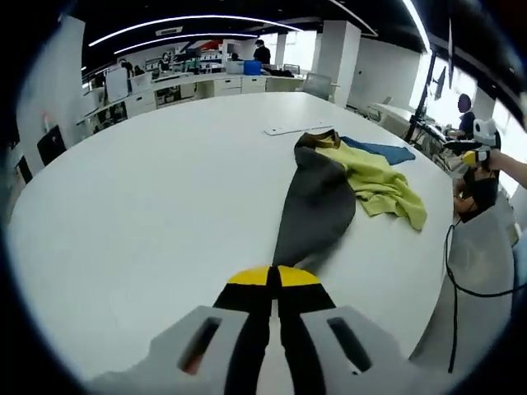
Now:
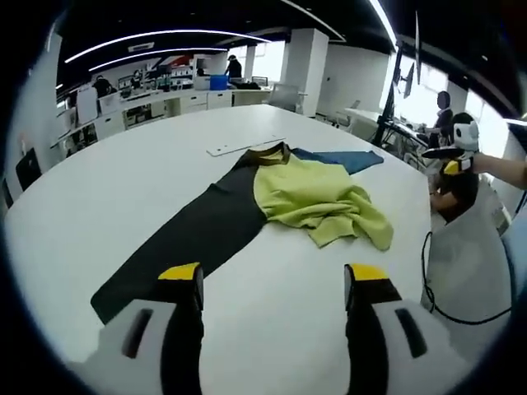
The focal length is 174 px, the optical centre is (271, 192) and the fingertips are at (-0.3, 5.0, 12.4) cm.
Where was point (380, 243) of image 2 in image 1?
[416, 224]
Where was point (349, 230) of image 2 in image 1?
[393, 209]
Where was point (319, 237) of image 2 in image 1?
[370, 208]
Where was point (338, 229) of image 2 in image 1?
[385, 205]
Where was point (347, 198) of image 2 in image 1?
[392, 183]
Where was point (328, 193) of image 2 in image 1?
[377, 176]
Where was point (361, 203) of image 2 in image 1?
[403, 188]
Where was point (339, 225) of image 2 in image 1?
[386, 202]
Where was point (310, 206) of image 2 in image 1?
[362, 184]
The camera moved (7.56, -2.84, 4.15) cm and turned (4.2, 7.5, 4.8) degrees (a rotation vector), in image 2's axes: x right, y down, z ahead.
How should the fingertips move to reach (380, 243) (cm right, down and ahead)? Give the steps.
Match in image 1: (416, 224)
Lens distortion: too large to triangulate
Depth by eye ~ 25.1 cm
Right of the camera ~ 19.1 cm
Down from the camera ~ 9.0 cm
Offset = (right, down, depth) - fingertips = (19.1, 9.0, 25.1) - (-0.3, 5.0, 12.4) = (19.4, 4.0, 12.7) cm
Would the fingertips close on that exact spot? no
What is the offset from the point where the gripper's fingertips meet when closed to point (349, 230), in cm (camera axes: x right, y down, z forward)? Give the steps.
Match in image 1: (393, 209)
Lens distortion: too large to triangulate
Depth by eye ~ 26.5 cm
Right of the camera ~ 13.0 cm
Down from the camera ~ 6.3 cm
Offset = (right, down, depth) - fingertips = (13.0, 6.3, 26.5) - (-0.3, 5.0, 12.4) = (13.3, 1.3, 14.1) cm
Would the fingertips close on that exact spot? no
